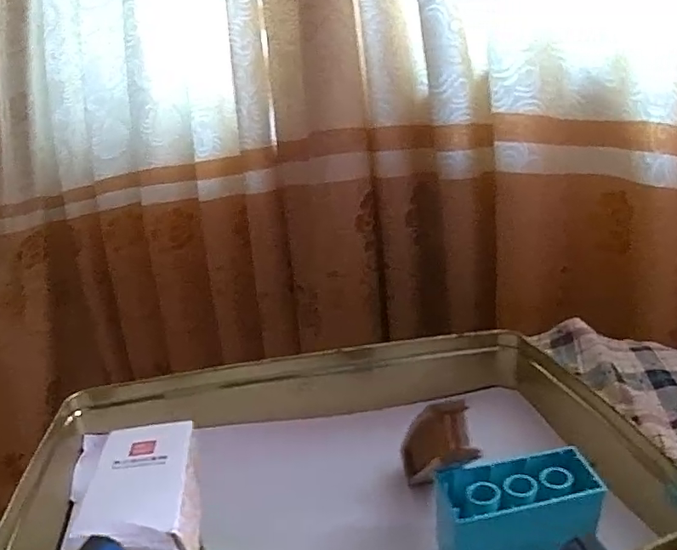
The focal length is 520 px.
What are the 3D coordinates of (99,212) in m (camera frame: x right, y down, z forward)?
(-0.493, -0.152, 1.009)

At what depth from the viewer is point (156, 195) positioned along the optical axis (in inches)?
34.64

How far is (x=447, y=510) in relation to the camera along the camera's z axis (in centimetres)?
17.7

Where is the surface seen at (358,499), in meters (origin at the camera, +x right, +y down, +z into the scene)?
(0.010, 0.109, 0.238)

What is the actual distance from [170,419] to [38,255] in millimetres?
967

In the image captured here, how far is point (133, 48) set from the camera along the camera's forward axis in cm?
80.9

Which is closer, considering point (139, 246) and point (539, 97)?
point (539, 97)

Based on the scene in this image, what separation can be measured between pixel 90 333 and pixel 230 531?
103.1 centimetres

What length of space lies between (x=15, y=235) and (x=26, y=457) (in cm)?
49.7

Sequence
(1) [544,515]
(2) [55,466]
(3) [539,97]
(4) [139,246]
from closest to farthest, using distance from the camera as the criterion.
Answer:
(1) [544,515]
(2) [55,466]
(3) [539,97]
(4) [139,246]

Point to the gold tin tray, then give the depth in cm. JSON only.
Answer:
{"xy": [603, 413], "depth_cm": 23.2}

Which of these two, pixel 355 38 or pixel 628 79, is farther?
pixel 355 38

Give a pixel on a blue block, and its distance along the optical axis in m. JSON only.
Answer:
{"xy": [514, 512], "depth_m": 0.165}

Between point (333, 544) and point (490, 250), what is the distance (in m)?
0.45

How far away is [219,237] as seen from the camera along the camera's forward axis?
2.687 ft

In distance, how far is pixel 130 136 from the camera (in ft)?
2.95

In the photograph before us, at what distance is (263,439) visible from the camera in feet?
0.96

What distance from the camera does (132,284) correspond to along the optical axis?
1.00 m

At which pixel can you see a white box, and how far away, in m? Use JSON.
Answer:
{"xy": [143, 491], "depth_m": 0.169}

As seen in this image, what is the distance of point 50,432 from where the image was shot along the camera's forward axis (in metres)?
0.23
